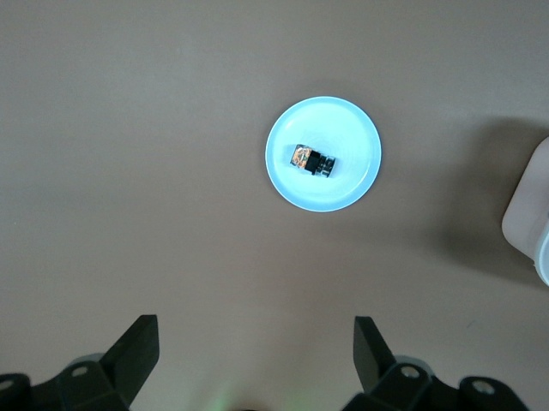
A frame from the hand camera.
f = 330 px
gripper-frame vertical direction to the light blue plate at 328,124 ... up
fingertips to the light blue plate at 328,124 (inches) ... 17.1
